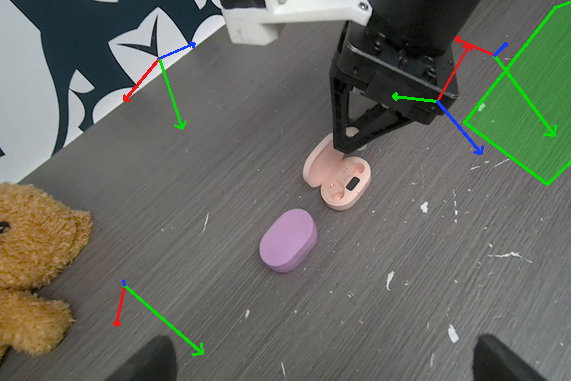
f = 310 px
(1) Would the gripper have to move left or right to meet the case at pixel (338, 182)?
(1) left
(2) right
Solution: 2
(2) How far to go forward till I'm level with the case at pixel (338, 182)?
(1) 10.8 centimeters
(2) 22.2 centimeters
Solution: 2
